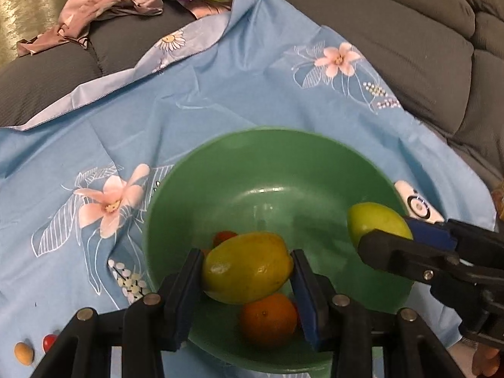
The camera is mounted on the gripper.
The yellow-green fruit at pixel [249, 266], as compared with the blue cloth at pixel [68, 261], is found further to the right in the image.
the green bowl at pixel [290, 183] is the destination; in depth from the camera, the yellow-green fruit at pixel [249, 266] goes farther
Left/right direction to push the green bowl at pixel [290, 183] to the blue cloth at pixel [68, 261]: left.
